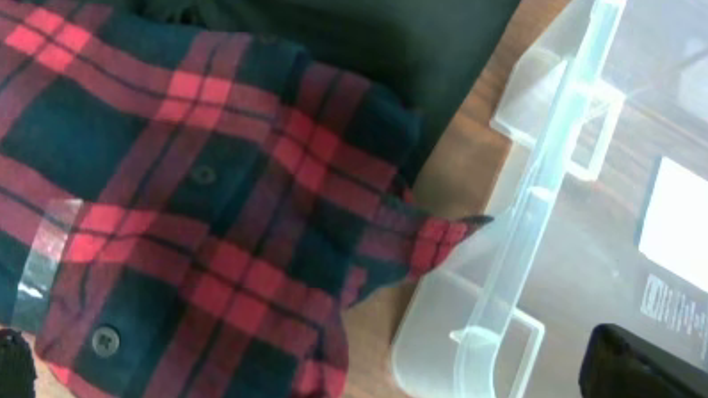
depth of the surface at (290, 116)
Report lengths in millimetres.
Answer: Approximately 265 mm.
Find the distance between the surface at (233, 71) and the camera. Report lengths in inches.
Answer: Approximately 10.4 in.
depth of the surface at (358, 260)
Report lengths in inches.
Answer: Approximately 10.7 in.
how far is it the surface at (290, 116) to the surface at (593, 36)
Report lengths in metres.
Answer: Approximately 0.132 m.
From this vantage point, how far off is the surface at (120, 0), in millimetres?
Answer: Approximately 280 mm.
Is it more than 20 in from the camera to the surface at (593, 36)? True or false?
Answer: False.
